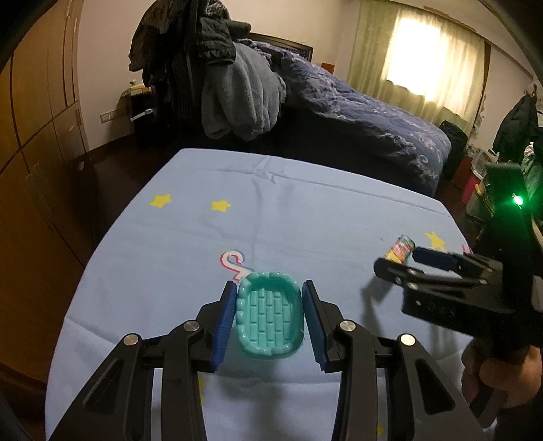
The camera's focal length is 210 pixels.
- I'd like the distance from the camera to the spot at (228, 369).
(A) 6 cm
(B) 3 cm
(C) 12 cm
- (C)
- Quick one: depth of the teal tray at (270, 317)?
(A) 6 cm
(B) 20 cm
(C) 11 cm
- (C)
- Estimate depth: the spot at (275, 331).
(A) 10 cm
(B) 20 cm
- (A)
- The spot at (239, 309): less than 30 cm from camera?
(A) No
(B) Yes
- (B)
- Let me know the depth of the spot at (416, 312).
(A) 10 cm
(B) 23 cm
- (A)
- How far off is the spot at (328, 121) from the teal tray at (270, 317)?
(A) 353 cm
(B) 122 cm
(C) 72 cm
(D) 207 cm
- (C)
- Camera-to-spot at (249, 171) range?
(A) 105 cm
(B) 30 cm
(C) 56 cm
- (B)
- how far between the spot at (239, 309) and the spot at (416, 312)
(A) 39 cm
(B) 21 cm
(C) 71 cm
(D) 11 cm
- (D)
